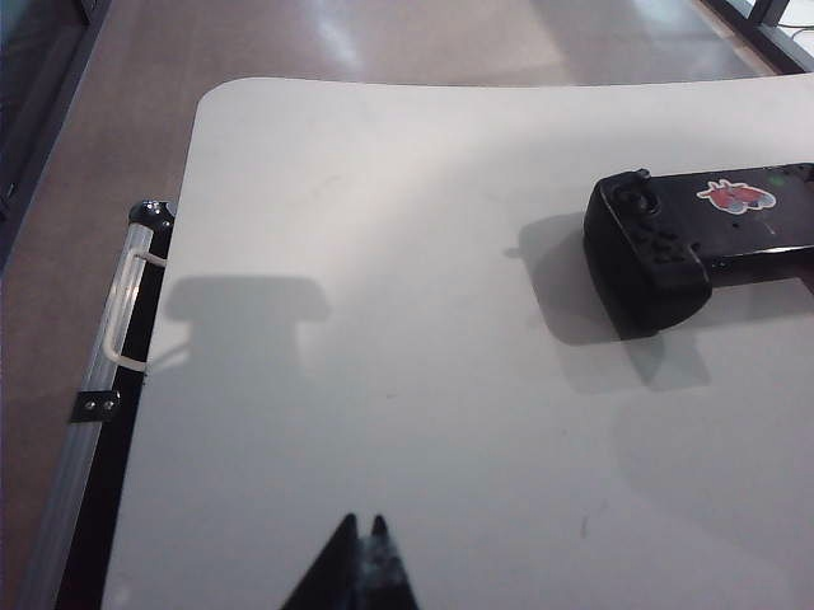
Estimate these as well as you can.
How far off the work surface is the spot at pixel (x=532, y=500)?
~0.000 meters
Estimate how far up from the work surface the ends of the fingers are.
~0.176 meters
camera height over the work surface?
~0.274 meters
